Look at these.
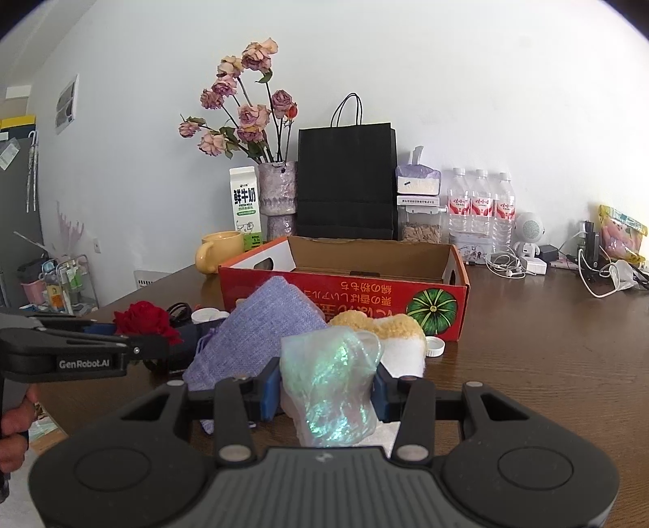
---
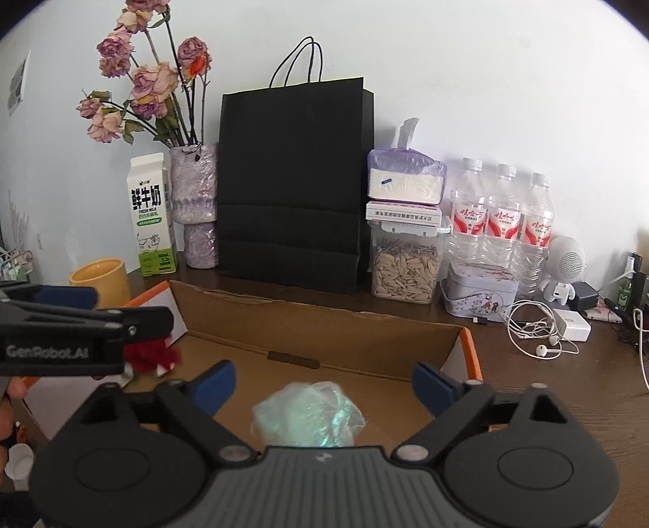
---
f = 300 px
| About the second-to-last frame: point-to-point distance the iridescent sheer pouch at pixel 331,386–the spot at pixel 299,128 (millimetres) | 864 |
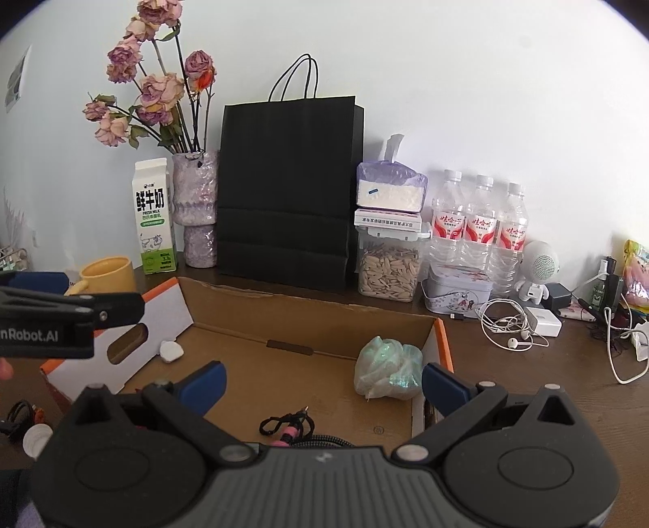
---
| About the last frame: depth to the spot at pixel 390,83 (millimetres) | 451 |
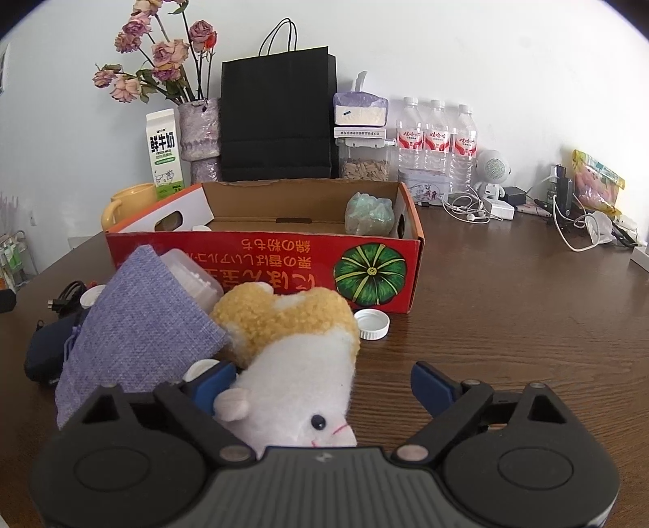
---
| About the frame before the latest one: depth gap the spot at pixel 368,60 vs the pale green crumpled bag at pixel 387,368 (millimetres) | 182 |
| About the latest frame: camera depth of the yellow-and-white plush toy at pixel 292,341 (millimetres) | 151 |
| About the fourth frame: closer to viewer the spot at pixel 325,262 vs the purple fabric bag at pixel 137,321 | purple fabric bag at pixel 137,321 |
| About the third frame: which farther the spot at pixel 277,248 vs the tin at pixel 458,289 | spot at pixel 277,248 |
